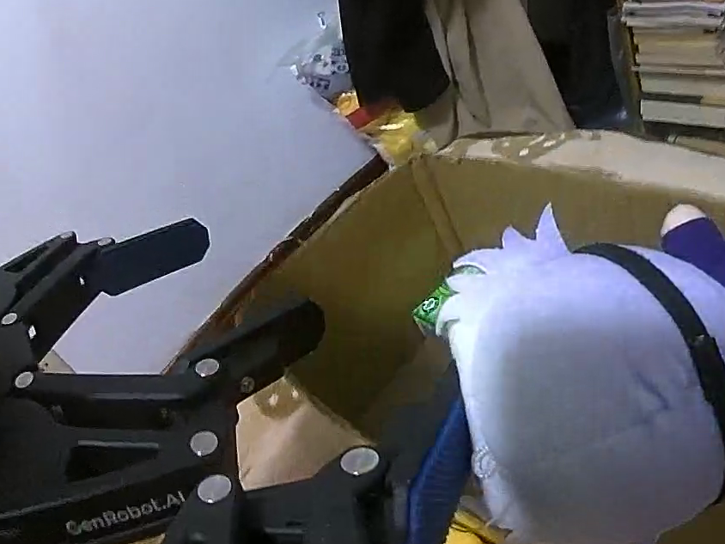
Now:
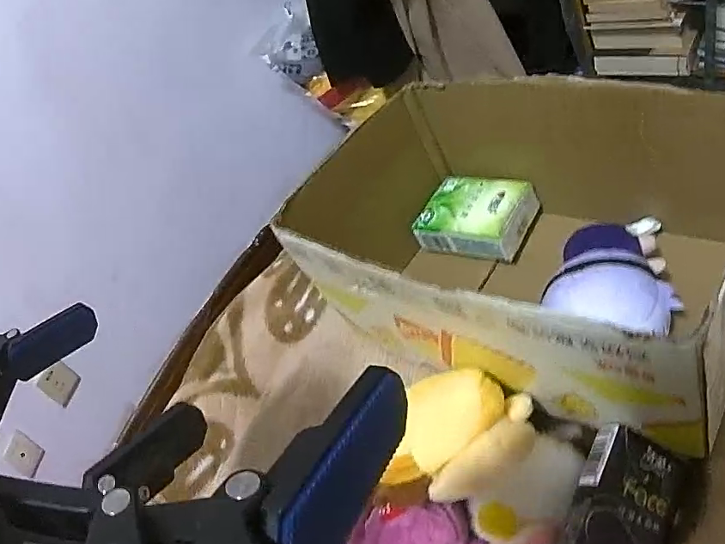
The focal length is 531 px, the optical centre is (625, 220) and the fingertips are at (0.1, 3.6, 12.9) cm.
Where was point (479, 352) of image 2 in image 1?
[476, 521]
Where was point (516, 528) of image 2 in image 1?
out of view
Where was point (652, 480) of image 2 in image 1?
out of view
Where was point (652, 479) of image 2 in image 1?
out of view
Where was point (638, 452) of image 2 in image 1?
out of view
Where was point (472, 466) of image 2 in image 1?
out of view
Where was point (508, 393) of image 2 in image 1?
out of view
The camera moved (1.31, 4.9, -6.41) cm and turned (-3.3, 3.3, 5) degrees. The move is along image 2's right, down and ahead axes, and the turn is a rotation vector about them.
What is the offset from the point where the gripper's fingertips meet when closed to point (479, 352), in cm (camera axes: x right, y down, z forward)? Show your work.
Same point in image 1: (476, 521)
Lens distortion: too large to triangulate
Depth by eye: about 23.9 cm
Right of the camera: about -6.9 cm
Down from the camera: about 6.3 cm
Offset = (right, down, depth) - fingertips = (-6.9, 6.3, 23.9) - (0.1, 3.6, 12.9) = (-7.0, 2.7, 11.0) cm
Would the fingertips close on that exact spot? no
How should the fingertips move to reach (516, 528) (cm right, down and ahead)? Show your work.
Same point in image 1: out of view, so can't triangulate
Depth by eye: about 19.4 cm
Right of the camera: about -4.6 cm
Down from the camera: about 13.0 cm
Offset = (right, down, depth) - fingertips = (-4.6, 13.0, 19.4) - (0.1, 3.6, 12.9) = (-4.7, 9.4, 6.5) cm
Would the fingertips close on that exact spot? no
